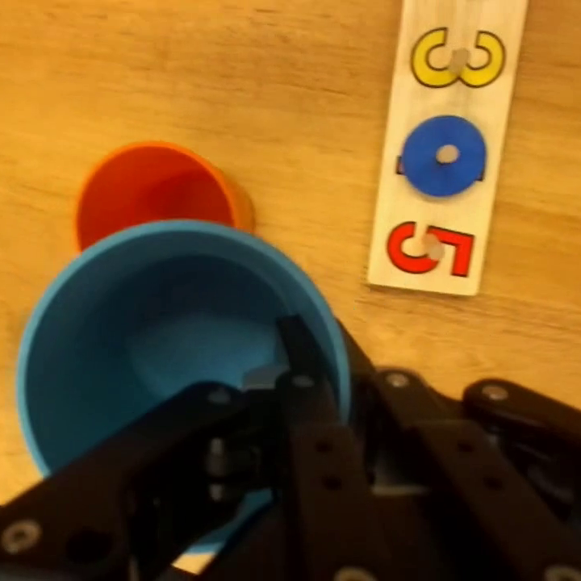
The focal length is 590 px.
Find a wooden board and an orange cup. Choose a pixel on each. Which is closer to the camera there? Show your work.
Wooden board: at (458, 100), depth ≈ 28.4 cm
Orange cup: at (156, 190), depth ≈ 32.2 cm
Depths: 28.4 < 32.2
Answer: wooden board
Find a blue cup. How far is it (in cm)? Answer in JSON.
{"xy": [186, 340], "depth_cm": 20.3}
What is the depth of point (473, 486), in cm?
8.8
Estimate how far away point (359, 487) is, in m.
0.087
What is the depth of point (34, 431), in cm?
14.5
